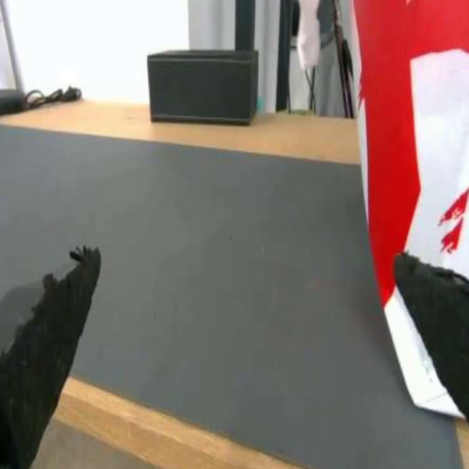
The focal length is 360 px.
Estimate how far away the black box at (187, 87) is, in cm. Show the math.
Physical size ≈ 20.9 cm
Endpoints: (149, 87), (256, 87)
Apparent size = 256 - 149 = 107 px
Distance = focal length · physical size / apparent size = 360 · 20.9 / 107 = 70.3 cm
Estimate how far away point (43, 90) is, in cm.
100.9
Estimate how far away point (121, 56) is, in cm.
88.2
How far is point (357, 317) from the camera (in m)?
0.278
